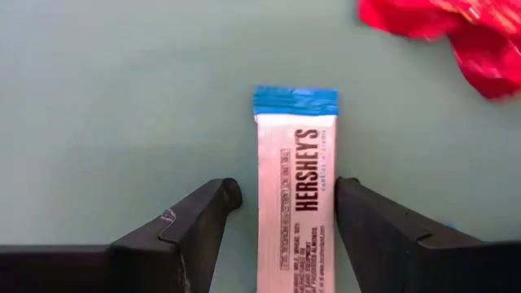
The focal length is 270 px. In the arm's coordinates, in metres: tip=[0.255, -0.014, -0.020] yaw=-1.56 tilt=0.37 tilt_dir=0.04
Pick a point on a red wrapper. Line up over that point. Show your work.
Red wrapper: at (480, 23)
Going straight down, the gripper lands at: (284, 191)
Offset right in the picture ≈ 0.075 m
Offset up in the picture ≈ 0.066 m
Picture right, in the arm's axes = (cos(yaw), sin(yaw)) = (cos(-1.56), sin(-1.56)) = (0.011, -1.000)
Picture up, in the arm's axes = (-sin(yaw), cos(yaw)) = (1.000, 0.011)
Move = offset right · picture right + offset up · picture up = 0.075 · (0.011, -1.000) + 0.066 · (1.000, 0.011) = (0.067, -0.074) m
Goal = tip + move = (0.255, -0.014) + (0.067, -0.074) = (0.322, -0.088) m
Length of the move = √(0.067² + (-0.074)²) = 0.100 m
Already lined up (within 0.02 m)? 0.100 ≥ 0.02, so no
